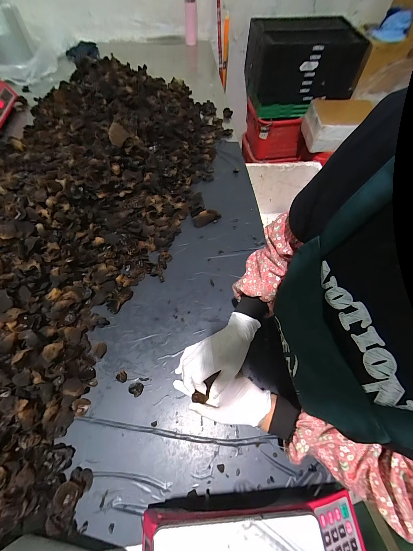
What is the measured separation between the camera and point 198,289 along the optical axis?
1.962 feet

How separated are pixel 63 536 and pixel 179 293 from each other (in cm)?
45.7

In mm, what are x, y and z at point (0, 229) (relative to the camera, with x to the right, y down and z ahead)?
(-429, -96, 480)

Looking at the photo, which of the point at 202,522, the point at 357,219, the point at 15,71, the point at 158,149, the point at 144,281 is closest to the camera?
the point at 357,219

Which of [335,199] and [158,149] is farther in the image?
[158,149]

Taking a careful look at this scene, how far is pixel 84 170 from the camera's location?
635 millimetres

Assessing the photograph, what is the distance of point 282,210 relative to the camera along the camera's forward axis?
4.345ft

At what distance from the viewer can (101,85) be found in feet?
2.475

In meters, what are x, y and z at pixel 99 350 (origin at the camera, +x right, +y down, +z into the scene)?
(-0.243, 0.170, 0.524)

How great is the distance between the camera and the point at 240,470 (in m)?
0.417

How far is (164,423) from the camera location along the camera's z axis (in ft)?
1.482

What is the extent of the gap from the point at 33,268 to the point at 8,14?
153.8 centimetres

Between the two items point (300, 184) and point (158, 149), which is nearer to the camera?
point (158, 149)

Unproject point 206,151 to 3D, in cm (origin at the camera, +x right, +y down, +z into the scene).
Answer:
(-0.2, -46.2, 85.6)

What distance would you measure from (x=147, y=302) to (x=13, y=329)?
27.3cm

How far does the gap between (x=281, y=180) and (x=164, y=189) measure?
2.267ft

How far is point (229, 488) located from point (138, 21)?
213.2 cm

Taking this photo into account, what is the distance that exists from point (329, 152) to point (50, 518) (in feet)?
5.874

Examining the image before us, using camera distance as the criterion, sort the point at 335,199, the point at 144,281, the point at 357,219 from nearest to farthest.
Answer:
1. the point at 357,219
2. the point at 335,199
3. the point at 144,281

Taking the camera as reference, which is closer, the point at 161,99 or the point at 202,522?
the point at 202,522

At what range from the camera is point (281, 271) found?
0.434 m

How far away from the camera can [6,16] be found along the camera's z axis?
3.598 ft

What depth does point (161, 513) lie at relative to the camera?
0.345m
